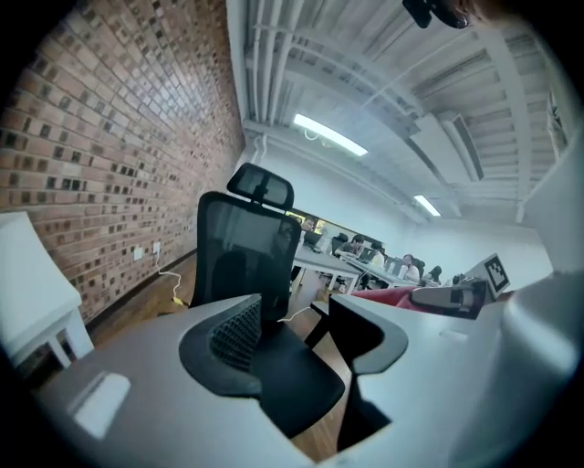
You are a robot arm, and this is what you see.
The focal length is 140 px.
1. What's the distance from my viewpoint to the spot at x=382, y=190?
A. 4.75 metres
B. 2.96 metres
B. 2.96 metres
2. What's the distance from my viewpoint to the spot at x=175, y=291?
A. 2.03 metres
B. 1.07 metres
B. 1.07 metres
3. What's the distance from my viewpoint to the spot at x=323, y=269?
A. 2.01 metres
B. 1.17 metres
B. 1.17 metres
